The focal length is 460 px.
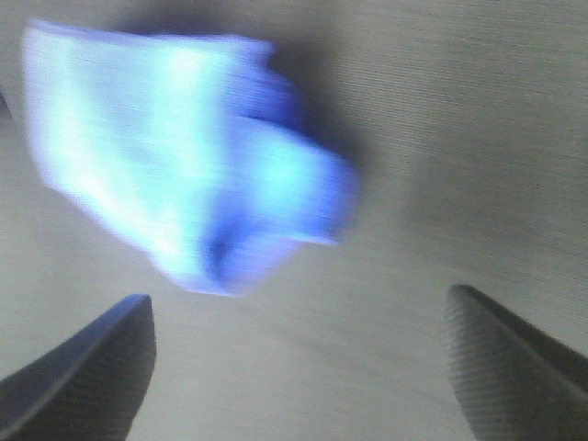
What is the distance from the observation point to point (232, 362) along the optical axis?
0.979 ft

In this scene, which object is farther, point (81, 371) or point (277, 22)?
point (277, 22)

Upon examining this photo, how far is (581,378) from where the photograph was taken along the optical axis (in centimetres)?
7.5

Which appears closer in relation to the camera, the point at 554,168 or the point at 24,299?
the point at 554,168

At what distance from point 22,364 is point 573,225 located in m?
0.461

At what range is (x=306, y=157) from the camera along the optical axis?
0.217 m

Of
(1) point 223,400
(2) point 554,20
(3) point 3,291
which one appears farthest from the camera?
(3) point 3,291

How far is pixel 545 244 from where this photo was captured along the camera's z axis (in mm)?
199

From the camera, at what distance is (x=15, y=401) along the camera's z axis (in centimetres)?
7.1

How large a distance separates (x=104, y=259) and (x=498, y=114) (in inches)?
11.51

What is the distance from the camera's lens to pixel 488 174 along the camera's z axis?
207 mm

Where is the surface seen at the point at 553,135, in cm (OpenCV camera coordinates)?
(10.7, -2.9, 19.2)

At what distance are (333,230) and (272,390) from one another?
115 mm

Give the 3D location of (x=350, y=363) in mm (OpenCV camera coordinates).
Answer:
(31, 87, 254)

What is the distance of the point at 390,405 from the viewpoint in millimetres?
245

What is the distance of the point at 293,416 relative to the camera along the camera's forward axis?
0.916ft

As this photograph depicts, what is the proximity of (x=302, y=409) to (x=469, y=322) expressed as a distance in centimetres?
19.9
